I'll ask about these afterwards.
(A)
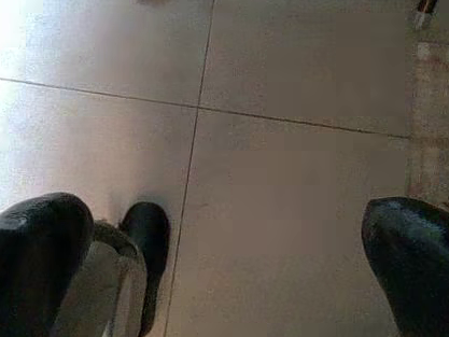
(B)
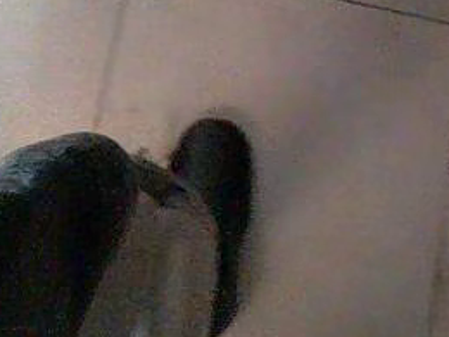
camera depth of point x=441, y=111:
61 centimetres
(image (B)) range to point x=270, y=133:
63 centimetres
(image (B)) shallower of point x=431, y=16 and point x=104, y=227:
point x=104, y=227
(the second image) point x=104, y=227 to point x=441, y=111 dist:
56 centimetres
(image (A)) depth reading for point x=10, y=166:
61 centimetres
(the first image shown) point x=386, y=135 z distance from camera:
65 centimetres
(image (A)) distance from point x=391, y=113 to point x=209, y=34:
29 centimetres
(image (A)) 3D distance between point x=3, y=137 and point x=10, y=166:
4 centimetres
